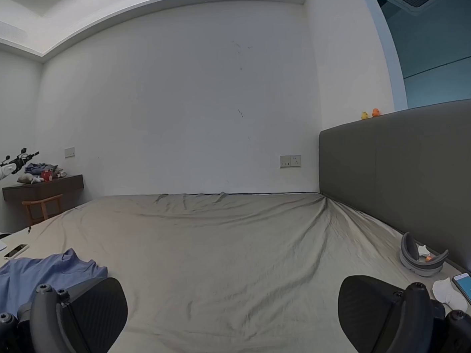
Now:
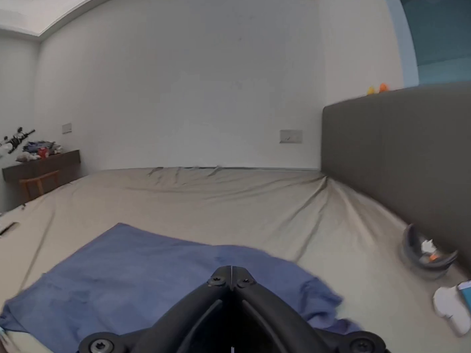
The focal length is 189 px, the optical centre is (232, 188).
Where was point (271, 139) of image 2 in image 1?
[271, 165]
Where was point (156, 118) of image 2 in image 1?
[160, 146]
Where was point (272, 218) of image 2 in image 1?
[284, 239]
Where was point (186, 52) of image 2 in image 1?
[189, 82]
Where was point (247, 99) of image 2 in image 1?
[249, 128]
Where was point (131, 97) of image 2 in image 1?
[136, 124]
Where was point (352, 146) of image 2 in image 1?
[349, 168]
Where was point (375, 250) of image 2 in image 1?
[378, 258]
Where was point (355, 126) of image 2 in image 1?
[350, 150]
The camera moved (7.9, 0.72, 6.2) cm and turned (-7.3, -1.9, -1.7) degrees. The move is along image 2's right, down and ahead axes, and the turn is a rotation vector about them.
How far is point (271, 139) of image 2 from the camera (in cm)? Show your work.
Match in image 1: (271, 165)
Lens distortion: small
With the camera's turn undone = (271, 165) rotated by (7.3, 1.9, 1.7) degrees = (280, 141)
Shift in x = 280 - 271 = 9 px, too small to triangulate
Estimated depth ≈ 137.6 cm
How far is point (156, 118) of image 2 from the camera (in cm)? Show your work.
Match in image 1: (160, 146)
Lens distortion: too large to triangulate
Estimated depth ≈ 138.0 cm
